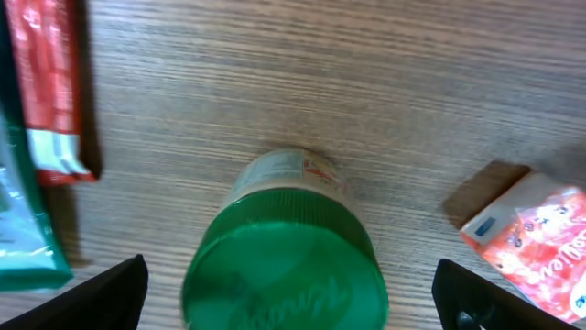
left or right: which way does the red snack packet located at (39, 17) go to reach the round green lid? right
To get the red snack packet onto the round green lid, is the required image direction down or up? down
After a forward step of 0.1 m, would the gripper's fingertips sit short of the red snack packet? no
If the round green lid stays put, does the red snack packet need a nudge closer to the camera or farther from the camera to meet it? closer
